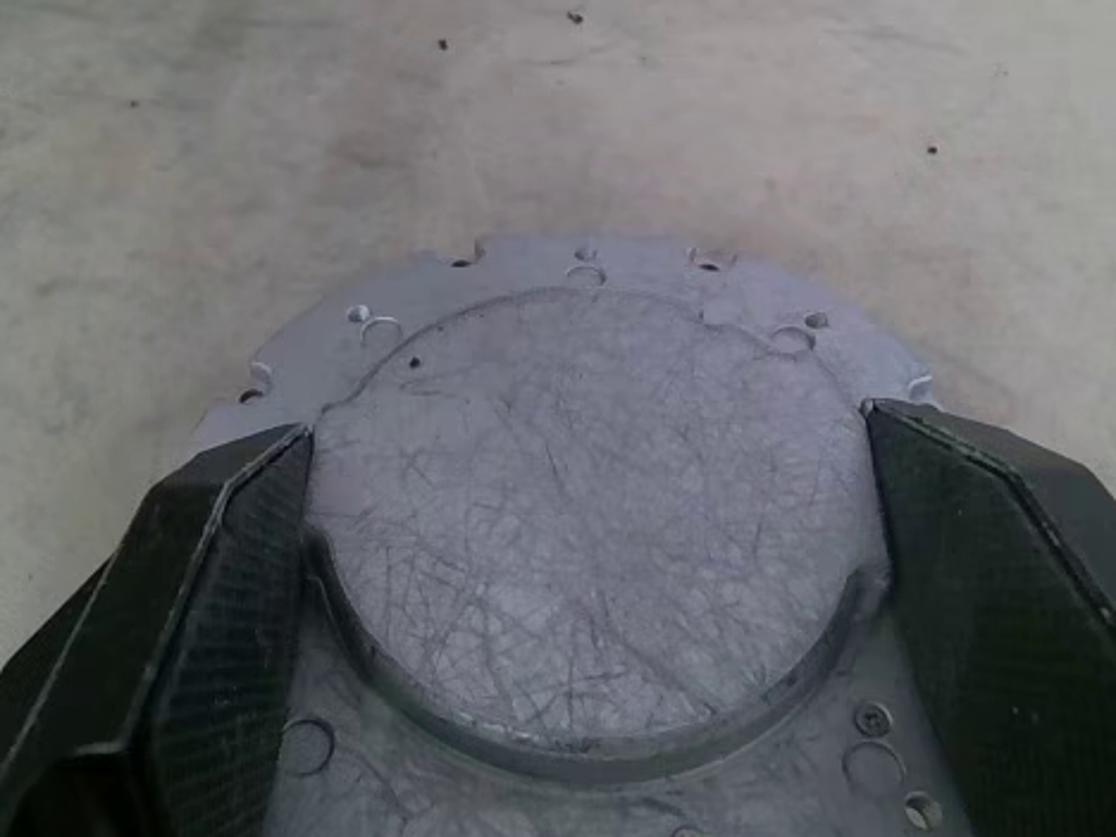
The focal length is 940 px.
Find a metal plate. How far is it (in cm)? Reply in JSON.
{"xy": [604, 697], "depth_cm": 8.3}
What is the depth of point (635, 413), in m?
0.103
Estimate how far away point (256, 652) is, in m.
0.078
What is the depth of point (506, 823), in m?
0.079
